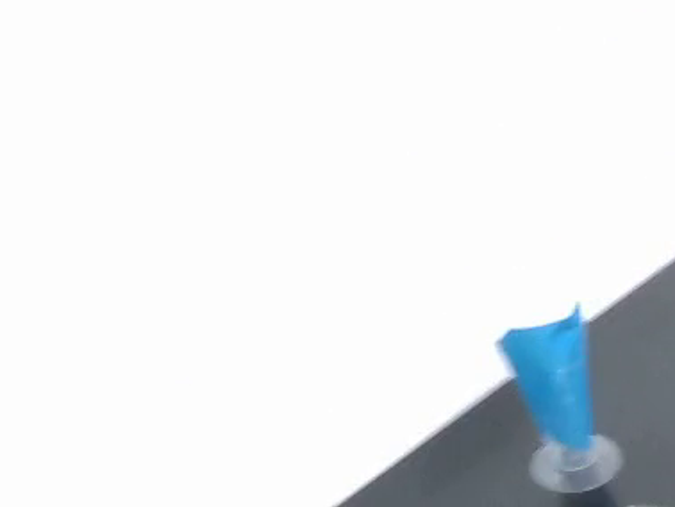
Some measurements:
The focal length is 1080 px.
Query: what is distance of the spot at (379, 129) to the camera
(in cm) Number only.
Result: 62.9
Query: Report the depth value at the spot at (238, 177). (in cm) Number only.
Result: 58.6
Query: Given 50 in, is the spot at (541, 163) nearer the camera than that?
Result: yes
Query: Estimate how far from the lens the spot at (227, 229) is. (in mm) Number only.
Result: 593
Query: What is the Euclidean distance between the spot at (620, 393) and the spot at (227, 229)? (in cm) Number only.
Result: 28.3
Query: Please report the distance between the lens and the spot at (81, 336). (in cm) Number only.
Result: 56.2
